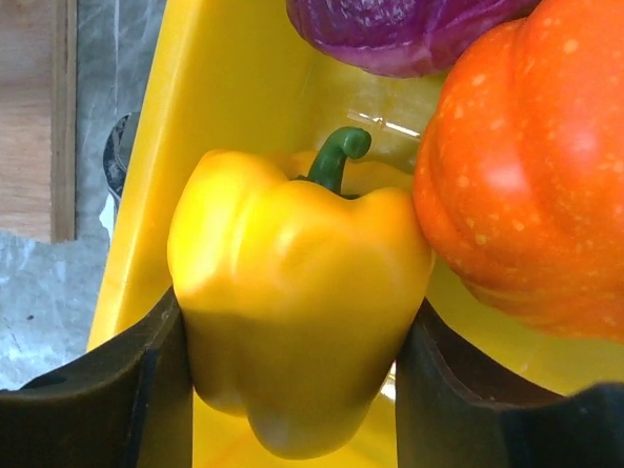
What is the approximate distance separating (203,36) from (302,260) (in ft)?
0.224

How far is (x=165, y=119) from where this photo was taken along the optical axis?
12.4 centimetres

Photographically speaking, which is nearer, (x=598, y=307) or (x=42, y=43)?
(x=598, y=307)

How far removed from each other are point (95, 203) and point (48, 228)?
0.026m

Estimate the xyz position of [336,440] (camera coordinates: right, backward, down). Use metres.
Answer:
(0.006, -0.115, 0.052)

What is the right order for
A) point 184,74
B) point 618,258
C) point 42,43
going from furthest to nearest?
point 42,43 > point 184,74 > point 618,258

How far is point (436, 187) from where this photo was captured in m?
0.094

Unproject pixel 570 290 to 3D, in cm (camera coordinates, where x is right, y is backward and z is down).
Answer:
(4.9, -8.5, 1.1)

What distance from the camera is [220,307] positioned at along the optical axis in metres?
0.101

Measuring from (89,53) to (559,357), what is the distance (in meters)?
0.234

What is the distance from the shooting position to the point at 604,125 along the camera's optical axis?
68 millimetres

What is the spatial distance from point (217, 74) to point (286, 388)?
0.284ft

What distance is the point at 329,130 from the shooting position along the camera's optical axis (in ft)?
0.545

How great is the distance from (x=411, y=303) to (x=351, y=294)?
16mm

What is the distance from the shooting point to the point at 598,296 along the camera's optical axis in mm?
85

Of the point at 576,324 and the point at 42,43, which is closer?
the point at 576,324

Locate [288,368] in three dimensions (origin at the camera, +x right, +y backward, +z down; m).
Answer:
(-0.005, -0.102, 0.030)

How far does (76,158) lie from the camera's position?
0.754 ft

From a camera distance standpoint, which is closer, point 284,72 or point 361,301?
point 361,301

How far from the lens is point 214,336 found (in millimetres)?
98

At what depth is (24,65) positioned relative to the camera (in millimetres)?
222

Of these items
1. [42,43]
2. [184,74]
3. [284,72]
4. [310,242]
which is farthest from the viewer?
[42,43]

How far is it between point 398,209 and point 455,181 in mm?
18
